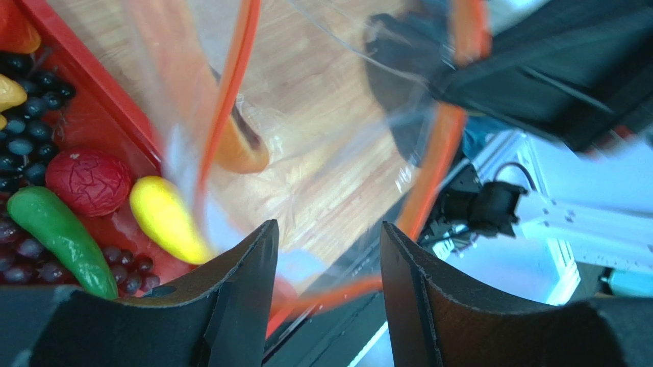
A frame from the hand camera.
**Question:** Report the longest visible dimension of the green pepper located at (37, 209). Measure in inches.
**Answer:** Roughly 4.3 inches.

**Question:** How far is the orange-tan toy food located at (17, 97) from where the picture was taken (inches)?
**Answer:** Roughly 9.9 inches.

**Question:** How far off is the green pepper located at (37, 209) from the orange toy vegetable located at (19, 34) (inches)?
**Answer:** My estimate is 5.6 inches.

